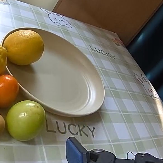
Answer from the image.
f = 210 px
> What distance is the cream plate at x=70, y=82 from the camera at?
37.1 cm.
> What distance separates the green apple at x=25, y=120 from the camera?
21.5 cm.
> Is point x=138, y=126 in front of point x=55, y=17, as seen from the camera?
Yes.
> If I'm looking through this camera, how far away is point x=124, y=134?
37.0 cm.
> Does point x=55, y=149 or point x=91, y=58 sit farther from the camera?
Point x=91, y=58.
